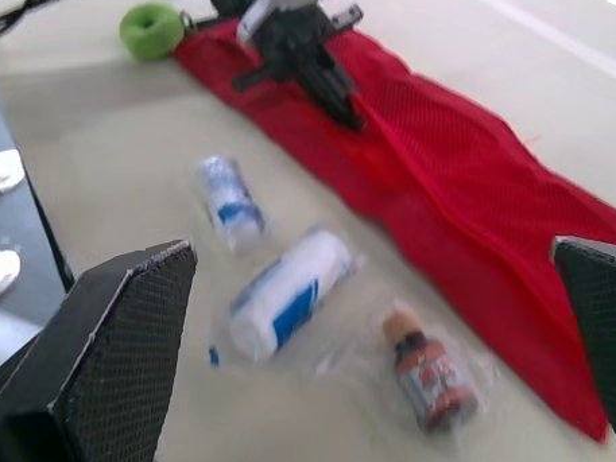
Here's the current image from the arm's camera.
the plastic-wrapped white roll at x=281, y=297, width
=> Looks like 3.6 centimetres.
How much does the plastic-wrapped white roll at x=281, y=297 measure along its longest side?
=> Roughly 8.6 centimetres at its longest.
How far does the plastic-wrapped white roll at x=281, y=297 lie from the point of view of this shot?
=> I'd say 27.8 centimetres.
